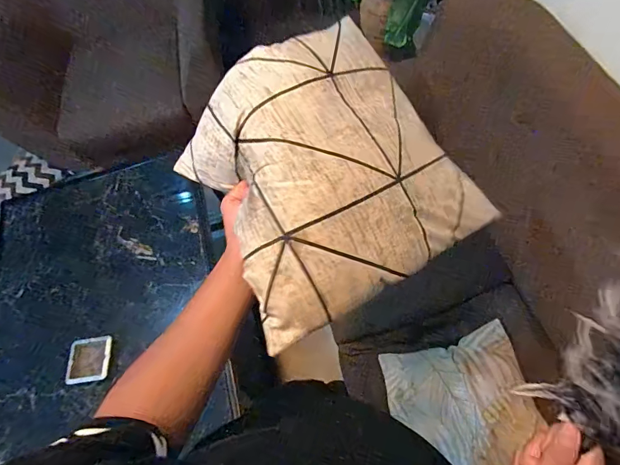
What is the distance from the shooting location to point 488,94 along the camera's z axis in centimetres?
98.3

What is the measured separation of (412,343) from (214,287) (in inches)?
30.86

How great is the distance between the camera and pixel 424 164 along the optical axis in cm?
48.2

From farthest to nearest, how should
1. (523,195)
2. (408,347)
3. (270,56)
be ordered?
(408,347) > (523,195) > (270,56)

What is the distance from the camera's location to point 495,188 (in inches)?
39.85

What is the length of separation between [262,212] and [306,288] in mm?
94

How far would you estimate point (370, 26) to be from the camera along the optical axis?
116.6cm

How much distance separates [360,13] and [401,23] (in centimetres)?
13.0

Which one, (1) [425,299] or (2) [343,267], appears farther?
(1) [425,299]

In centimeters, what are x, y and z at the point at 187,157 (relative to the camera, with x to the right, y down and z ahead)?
(-16.2, -10.0, 53.1)

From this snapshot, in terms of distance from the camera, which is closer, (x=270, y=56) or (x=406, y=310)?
(x=270, y=56)

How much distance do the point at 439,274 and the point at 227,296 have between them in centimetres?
79.0

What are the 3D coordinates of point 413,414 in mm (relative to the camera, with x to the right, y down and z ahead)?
(248, 435, 923)

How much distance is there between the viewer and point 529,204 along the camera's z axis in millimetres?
945

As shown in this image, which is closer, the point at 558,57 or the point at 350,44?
the point at 350,44

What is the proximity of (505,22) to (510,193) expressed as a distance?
423 millimetres

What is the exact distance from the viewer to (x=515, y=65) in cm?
92.4

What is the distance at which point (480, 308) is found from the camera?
1.028m

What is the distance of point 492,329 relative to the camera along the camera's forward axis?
0.997 metres

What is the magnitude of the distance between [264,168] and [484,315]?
84.2 centimetres

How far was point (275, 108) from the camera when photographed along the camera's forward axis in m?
0.433

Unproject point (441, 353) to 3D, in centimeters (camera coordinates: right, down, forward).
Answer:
(34.5, 31.6, 100.4)

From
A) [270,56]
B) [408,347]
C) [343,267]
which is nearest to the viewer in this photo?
[343,267]
